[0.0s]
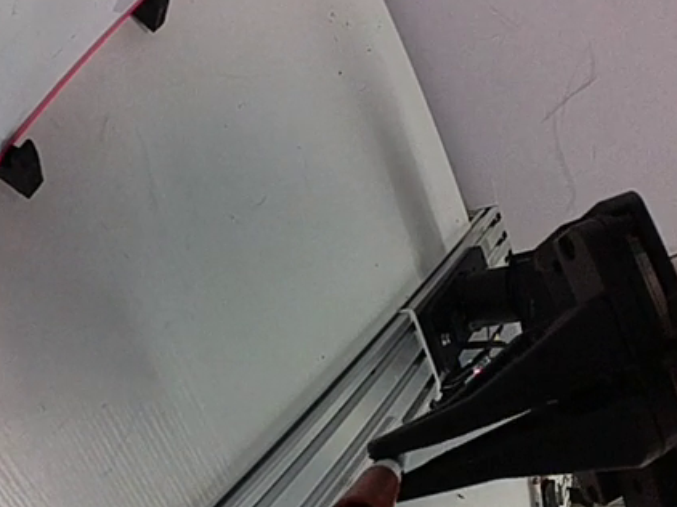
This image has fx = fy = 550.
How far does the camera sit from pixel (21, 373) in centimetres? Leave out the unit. 22.5
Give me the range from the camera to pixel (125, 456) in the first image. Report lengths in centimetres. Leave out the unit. 26.0
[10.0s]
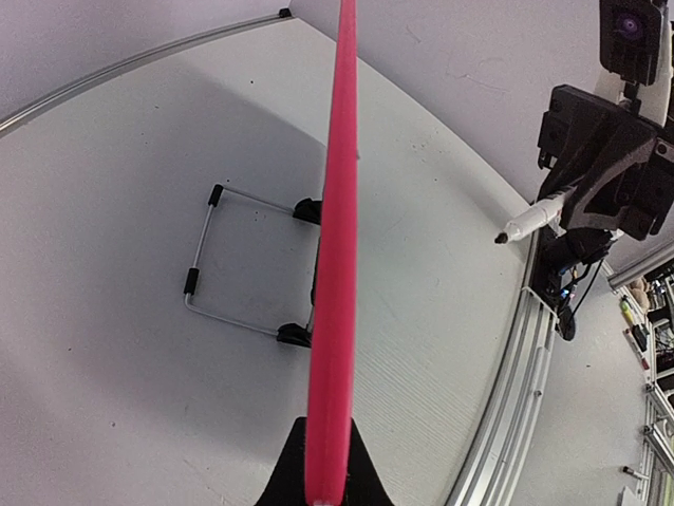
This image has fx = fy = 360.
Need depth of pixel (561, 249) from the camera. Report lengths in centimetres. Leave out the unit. 56.9
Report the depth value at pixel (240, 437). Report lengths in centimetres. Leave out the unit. 29.2
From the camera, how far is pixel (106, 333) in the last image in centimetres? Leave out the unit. 28.3
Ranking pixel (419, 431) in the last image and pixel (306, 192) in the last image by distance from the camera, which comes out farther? pixel (306, 192) in the last image
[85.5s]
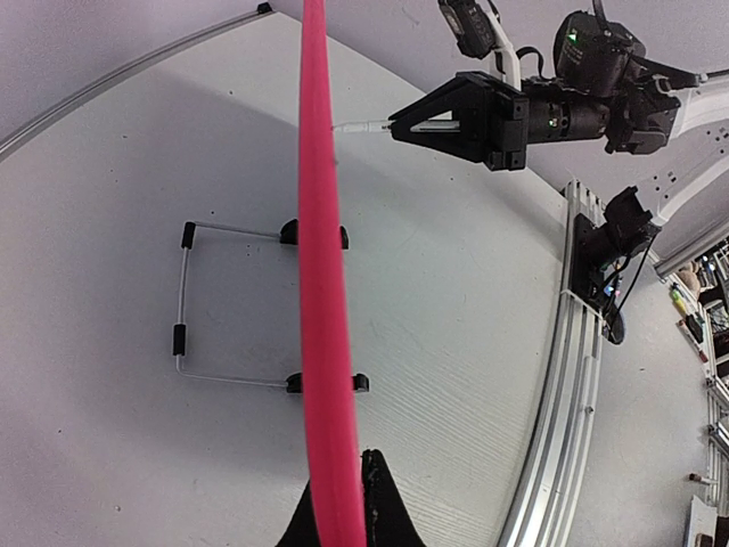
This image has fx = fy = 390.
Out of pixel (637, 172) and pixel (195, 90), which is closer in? pixel (195, 90)
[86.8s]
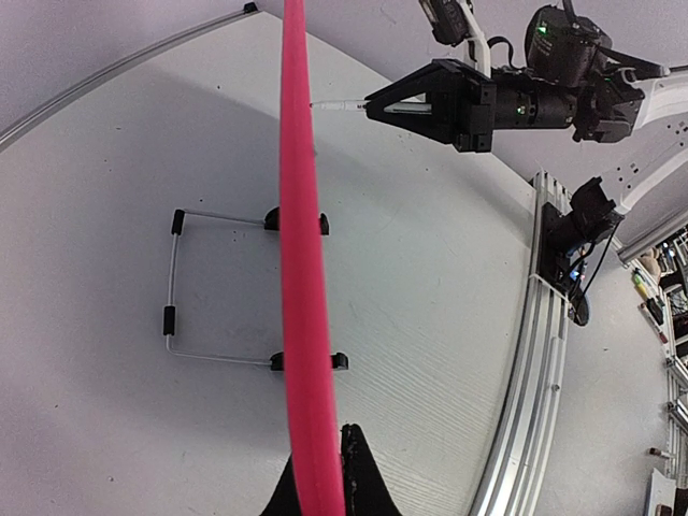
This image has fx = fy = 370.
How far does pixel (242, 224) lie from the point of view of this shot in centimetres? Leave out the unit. 39.6
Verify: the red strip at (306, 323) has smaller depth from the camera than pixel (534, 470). Yes
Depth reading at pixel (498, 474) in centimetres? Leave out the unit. 33.7
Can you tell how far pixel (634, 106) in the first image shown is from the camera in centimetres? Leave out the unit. 59.1
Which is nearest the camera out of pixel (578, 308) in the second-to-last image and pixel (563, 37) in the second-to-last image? pixel (563, 37) in the second-to-last image
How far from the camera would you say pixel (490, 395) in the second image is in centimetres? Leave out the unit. 42.9
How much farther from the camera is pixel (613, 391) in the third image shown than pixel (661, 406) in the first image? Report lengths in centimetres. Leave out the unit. 32.3
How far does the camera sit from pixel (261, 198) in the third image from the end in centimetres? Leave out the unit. 42.5
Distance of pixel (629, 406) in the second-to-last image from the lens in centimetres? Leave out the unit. 45.5
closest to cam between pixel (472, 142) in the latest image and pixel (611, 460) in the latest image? pixel (472, 142) in the latest image
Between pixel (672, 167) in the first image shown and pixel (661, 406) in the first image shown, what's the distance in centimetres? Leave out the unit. 58.1
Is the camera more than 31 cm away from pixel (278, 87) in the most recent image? Yes
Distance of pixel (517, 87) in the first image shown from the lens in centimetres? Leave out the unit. 65.5
